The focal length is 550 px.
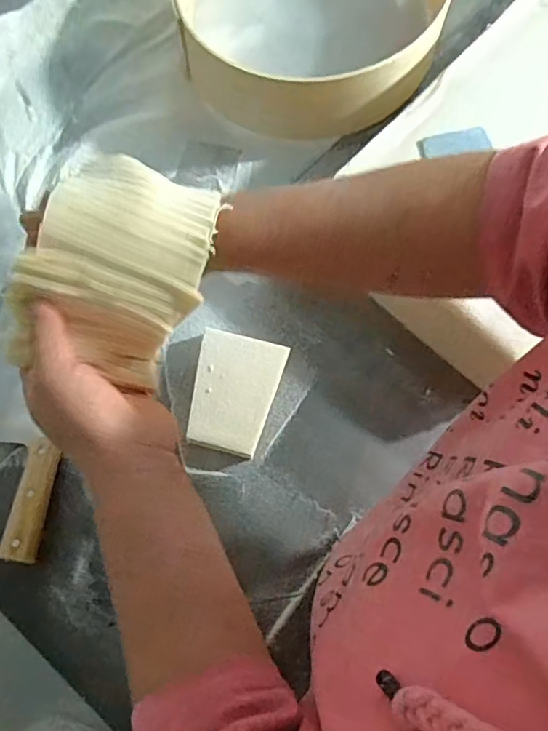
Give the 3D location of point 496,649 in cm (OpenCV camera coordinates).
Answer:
(8.4, 10.9, 20.0)

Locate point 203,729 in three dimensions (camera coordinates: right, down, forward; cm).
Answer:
(-3.5, 18.1, 24.5)

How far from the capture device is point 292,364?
55.7cm

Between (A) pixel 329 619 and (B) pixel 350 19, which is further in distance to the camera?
(B) pixel 350 19

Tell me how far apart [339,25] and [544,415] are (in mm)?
591

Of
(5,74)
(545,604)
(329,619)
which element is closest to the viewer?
(545,604)

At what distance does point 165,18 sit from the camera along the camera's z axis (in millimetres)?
700

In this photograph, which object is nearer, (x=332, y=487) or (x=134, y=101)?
(x=332, y=487)

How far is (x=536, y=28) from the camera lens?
61.5 centimetres

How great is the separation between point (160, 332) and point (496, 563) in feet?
0.730

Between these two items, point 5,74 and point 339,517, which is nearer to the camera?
point 339,517

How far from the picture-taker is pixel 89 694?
0.445 meters

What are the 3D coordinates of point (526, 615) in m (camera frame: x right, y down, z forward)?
(0.088, 0.089, 0.186)

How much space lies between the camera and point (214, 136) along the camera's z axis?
0.650m

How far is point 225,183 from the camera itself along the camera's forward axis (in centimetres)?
64.4

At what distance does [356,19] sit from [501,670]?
714 millimetres

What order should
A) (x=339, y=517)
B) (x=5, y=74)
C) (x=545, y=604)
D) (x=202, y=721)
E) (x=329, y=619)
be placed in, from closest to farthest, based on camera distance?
1. (x=545, y=604)
2. (x=202, y=721)
3. (x=329, y=619)
4. (x=339, y=517)
5. (x=5, y=74)

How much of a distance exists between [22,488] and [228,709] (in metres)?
0.313

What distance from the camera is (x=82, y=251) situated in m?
0.313

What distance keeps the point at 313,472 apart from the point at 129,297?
27.7 centimetres

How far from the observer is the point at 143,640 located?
264 mm

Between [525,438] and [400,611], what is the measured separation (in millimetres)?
102

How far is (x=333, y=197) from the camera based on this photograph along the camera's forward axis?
1.163ft
